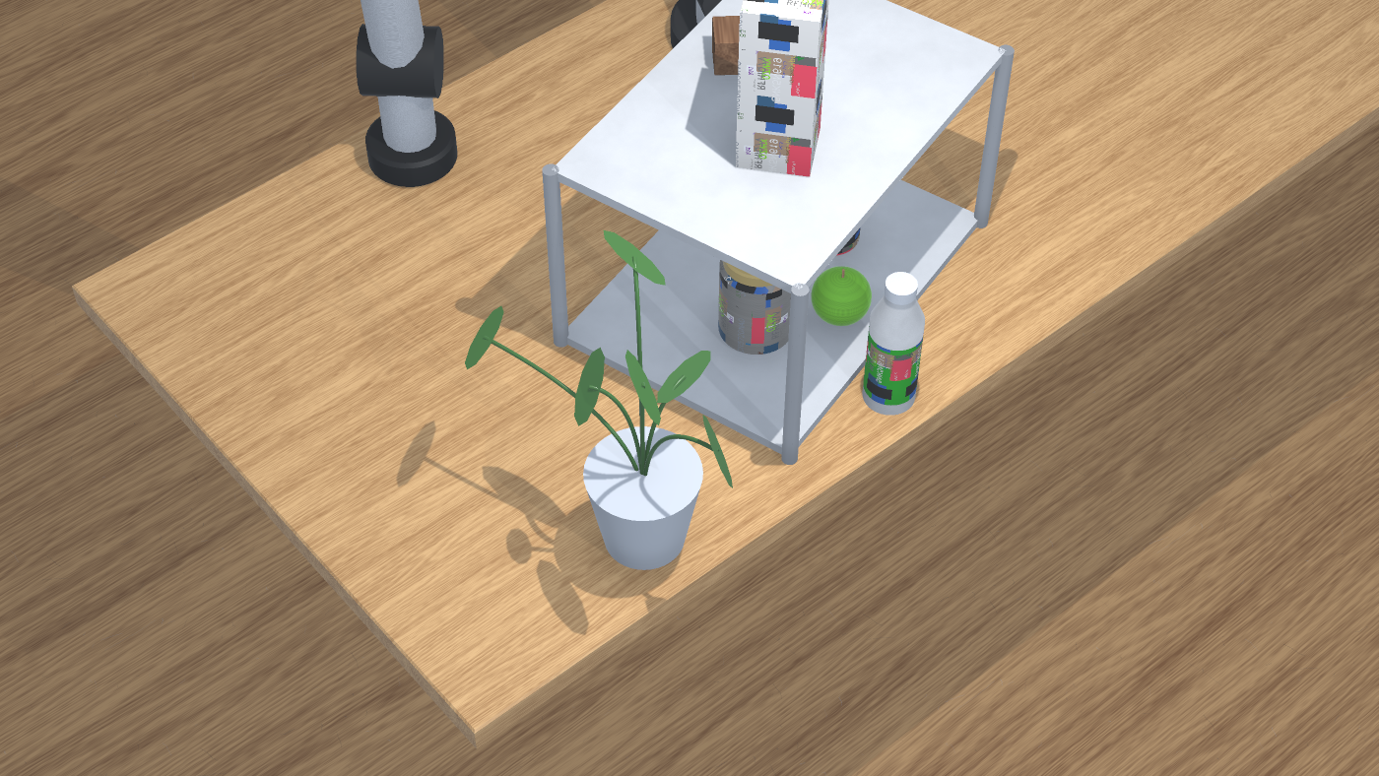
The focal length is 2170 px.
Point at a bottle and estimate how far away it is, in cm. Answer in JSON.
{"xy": [893, 347], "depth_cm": 203.4}
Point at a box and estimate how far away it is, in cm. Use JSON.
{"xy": [780, 84], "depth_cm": 190.4}
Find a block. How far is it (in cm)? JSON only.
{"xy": [725, 44], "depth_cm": 204.3}
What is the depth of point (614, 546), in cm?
196.9
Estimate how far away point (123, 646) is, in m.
2.699
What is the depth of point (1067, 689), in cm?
266.3
